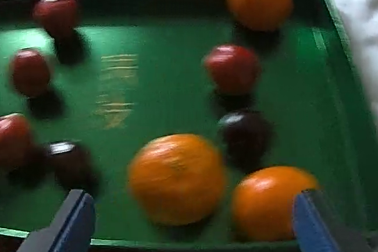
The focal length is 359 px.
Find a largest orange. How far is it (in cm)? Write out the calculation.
Location: (178, 179)
Edge pixels: (129, 188), (226, 172)
Apparent span = sqrt((226 - 129)**2 + (188 - 172)**2) = 98 px
Actual span ~ 4.7 cm
Distance = focal length * actual span / apparent span = 359 * 4.7 / 98 = 17.2 cm
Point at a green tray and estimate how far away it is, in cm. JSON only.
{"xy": [344, 83], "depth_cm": 22.1}
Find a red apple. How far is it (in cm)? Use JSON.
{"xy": [7, 139], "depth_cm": 18.1}
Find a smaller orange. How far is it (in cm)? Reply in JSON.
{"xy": [271, 200], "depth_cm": 15.7}
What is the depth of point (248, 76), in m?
0.213
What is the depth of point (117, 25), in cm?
26.9
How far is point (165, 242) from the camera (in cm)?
17.2
